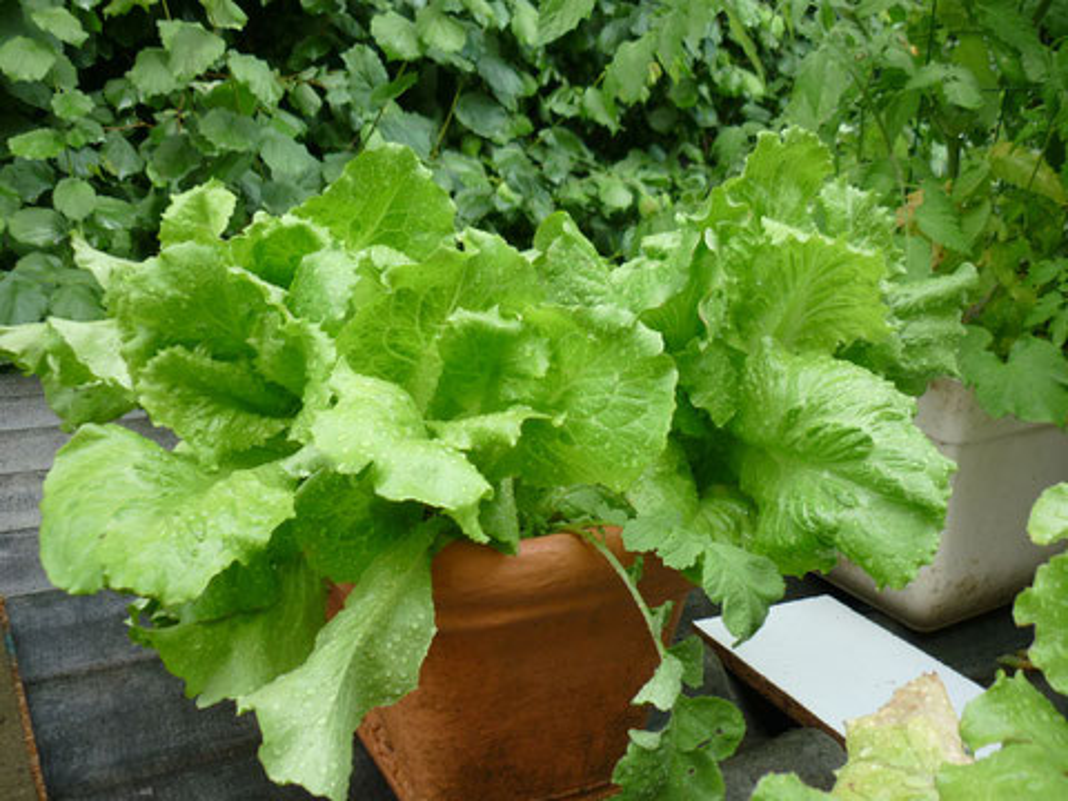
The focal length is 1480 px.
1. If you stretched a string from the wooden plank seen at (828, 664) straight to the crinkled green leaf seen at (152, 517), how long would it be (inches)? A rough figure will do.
21 inches
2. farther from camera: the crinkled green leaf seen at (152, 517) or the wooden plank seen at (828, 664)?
The wooden plank
